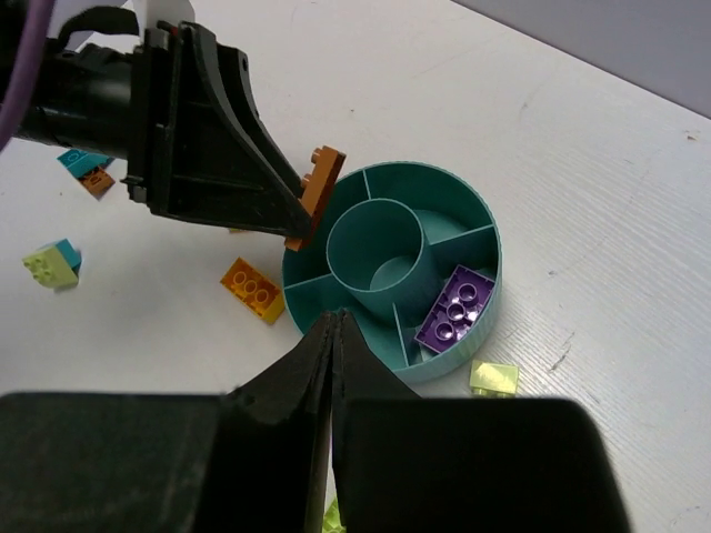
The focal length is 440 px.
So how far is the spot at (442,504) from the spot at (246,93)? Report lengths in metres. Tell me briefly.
Straight line: 0.29 meters.
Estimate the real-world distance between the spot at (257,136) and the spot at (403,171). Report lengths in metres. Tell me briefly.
Close to 0.11 meters.
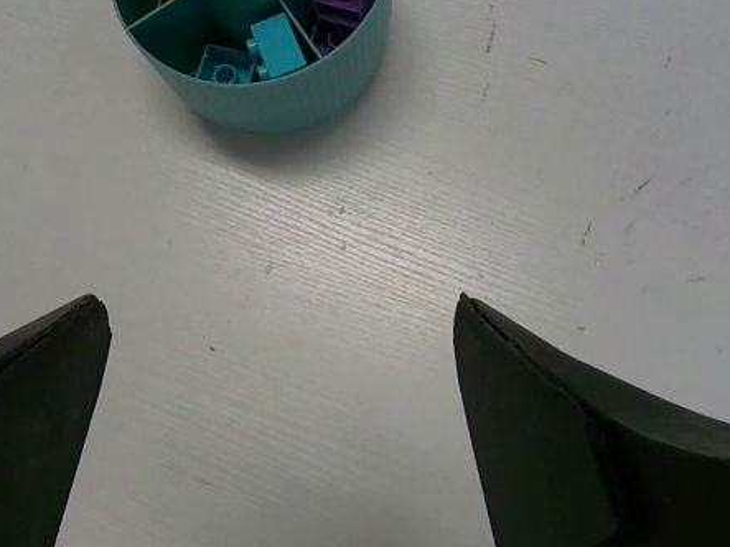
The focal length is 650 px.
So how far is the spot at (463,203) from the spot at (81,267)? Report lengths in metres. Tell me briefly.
Straight line: 0.24 meters.
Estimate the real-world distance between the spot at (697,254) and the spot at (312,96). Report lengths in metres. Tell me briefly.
Close to 0.24 meters.
